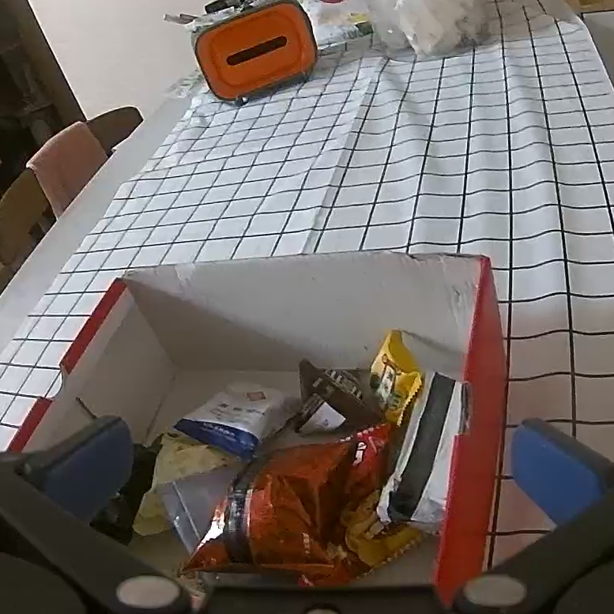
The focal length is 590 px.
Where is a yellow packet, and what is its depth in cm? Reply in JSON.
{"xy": [396, 374], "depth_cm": 36.8}
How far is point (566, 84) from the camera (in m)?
0.684
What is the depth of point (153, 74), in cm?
141.5
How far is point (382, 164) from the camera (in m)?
0.662
